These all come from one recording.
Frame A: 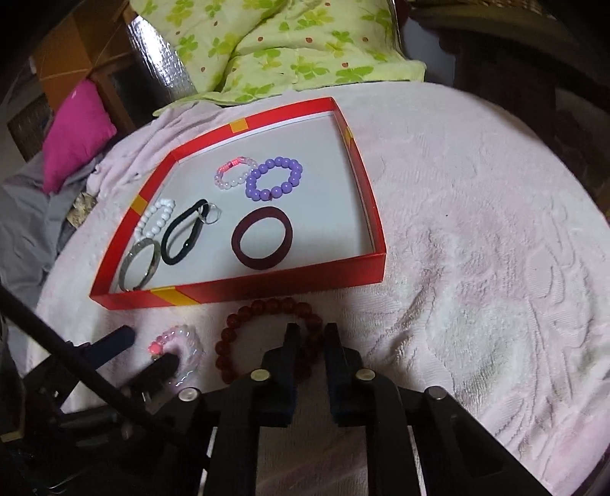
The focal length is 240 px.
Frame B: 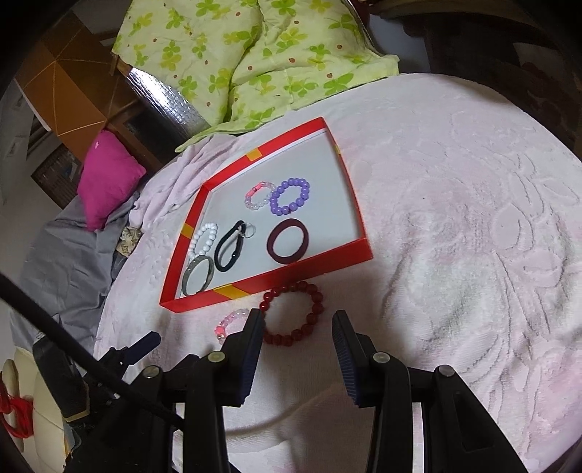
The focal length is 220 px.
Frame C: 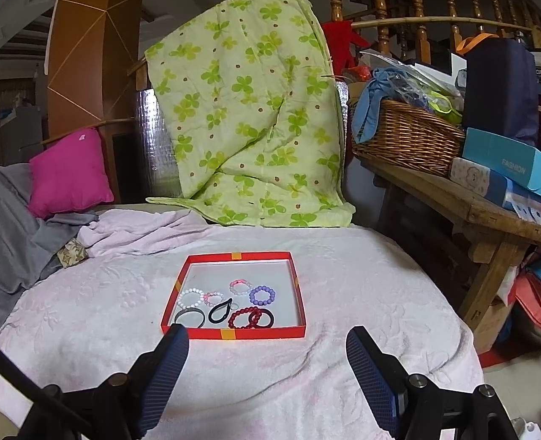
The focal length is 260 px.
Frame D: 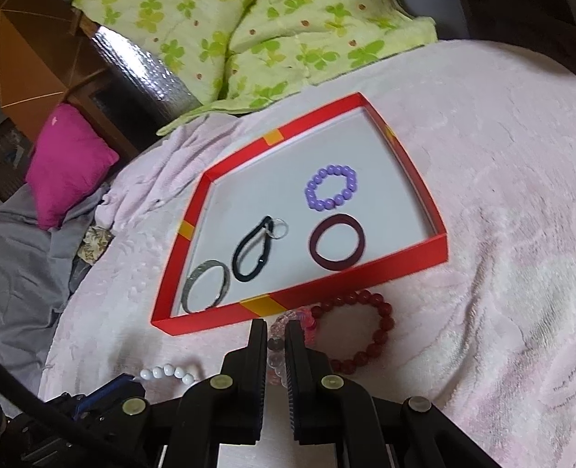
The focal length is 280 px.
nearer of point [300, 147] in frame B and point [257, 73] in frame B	point [300, 147] in frame B
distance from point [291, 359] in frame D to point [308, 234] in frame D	16.5 cm
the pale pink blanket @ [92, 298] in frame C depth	50.8 cm
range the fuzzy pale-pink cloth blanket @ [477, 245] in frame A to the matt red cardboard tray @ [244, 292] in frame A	16.4 cm
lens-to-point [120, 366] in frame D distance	27.7 cm
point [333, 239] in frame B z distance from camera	20.5 cm
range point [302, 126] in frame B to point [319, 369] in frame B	34.5 cm
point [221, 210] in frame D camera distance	36.6 cm
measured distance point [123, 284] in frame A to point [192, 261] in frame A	9.8 cm
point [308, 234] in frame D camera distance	25.0 cm
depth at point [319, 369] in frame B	15.0 cm
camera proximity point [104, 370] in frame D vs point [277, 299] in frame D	point [277, 299] in frame D
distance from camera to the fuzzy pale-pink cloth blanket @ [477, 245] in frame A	13.9 cm
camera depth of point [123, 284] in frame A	18.5 cm
